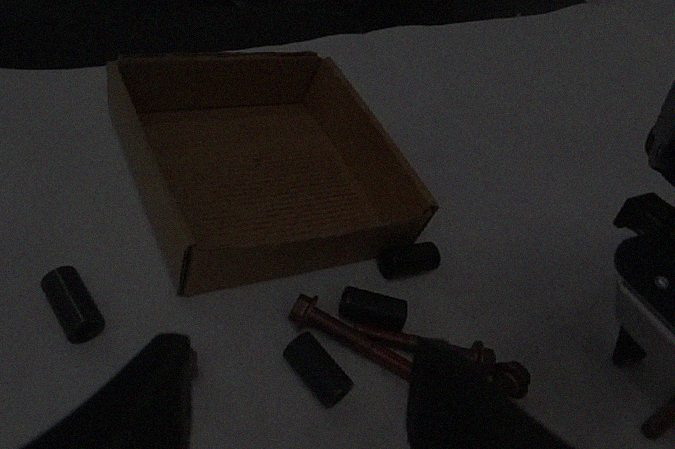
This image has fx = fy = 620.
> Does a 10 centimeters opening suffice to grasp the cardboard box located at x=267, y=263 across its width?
no
